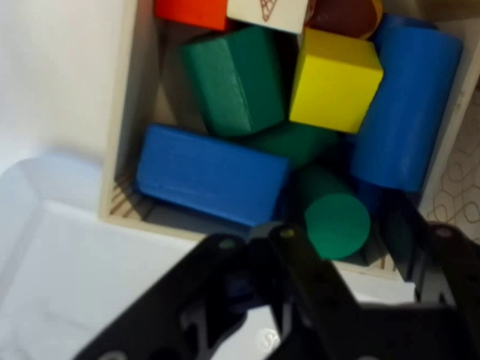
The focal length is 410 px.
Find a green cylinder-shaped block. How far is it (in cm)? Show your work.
Position in the image: (337, 225)
Edges: (318, 166), (348, 256)
Apparent size = √((348 - 318)² + (256 - 166)²) = 95 px
True size ≈ 4.0 cm
Depth = focal length · true size / apparent size = 410 · 4.0 / 95 = 17.3 cm
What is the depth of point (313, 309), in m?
0.086
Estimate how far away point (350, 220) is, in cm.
16.2
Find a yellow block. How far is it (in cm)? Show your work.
Position in the image: (334, 81)
Edges: (328, 129), (346, 36)
Apparent size = √((346 - 328)² + (129 - 36)²) = 95 px
True size ≈ 3.8 cm
Depth = focal length · true size / apparent size = 410 · 3.8 / 95 = 16.4 cm
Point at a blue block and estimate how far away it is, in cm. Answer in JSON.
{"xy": [211, 175], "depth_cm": 15.9}
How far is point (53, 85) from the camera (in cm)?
20.3
